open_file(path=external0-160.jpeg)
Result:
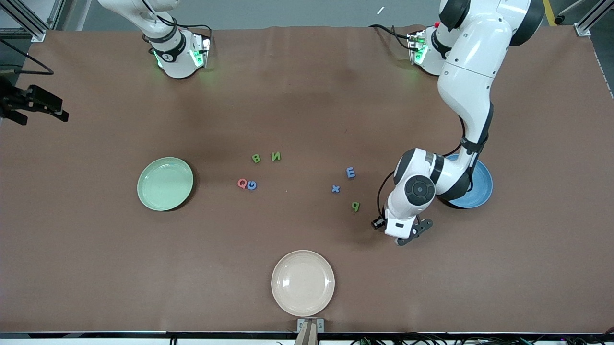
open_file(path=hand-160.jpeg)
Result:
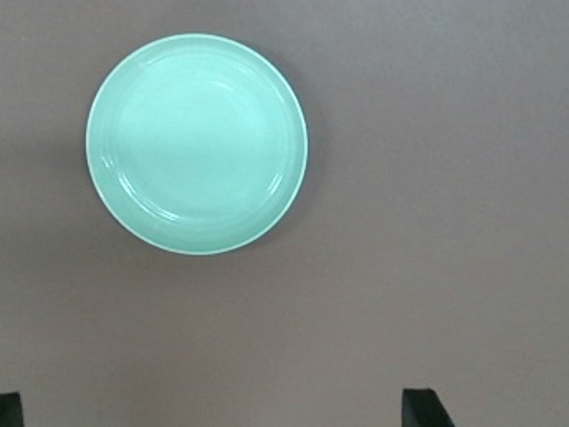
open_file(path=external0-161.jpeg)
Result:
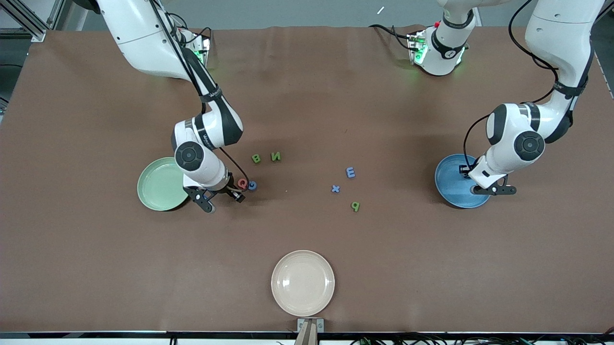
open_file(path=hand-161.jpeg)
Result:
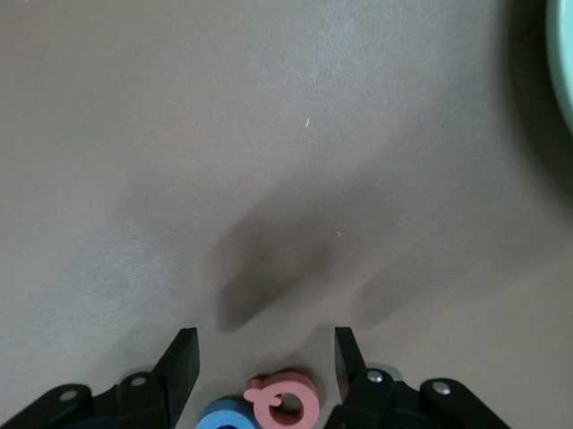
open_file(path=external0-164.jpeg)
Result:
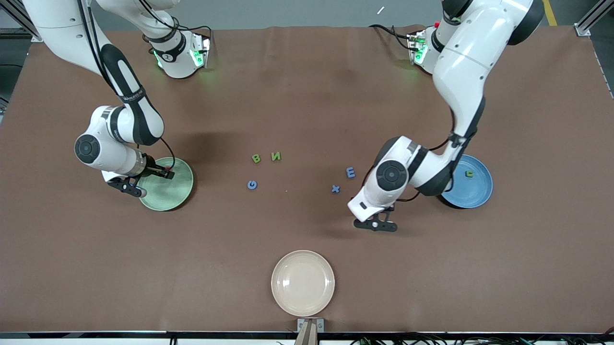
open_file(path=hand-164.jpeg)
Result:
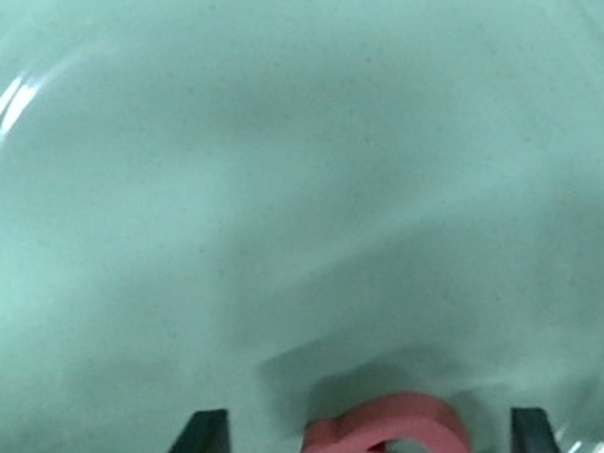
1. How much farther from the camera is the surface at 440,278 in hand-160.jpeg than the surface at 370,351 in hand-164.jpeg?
17.9 inches
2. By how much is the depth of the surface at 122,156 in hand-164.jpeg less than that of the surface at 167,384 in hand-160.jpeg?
19.3 inches
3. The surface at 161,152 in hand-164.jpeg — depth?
approximately 6.0 inches
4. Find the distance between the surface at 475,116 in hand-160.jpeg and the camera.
approximately 22.9 inches
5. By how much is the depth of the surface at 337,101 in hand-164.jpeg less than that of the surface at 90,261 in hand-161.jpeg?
1.0 inches
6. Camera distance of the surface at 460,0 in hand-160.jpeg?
approximately 21.9 inches
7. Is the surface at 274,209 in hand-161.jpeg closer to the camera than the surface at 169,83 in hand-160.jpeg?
yes
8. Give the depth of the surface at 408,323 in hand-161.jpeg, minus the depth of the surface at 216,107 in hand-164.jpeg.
1.0 inches
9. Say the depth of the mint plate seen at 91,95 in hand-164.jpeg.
approximately 5.9 inches
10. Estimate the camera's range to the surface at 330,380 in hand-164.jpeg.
approximately 6.5 inches
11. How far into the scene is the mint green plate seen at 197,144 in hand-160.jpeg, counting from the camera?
approximately 23.1 inches
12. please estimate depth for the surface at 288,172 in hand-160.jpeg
approximately 22.9 inches
